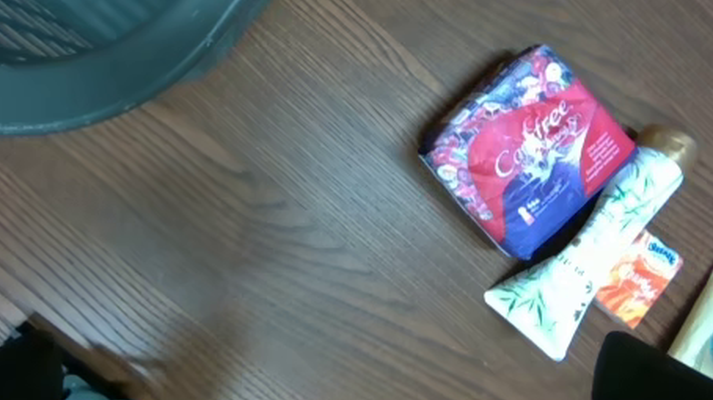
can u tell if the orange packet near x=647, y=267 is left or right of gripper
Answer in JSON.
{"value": "right"}
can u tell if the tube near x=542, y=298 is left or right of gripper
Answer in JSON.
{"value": "right"}
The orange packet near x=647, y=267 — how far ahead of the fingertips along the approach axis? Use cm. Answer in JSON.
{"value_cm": 28.0}
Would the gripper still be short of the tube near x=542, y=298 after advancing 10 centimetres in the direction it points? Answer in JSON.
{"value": true}
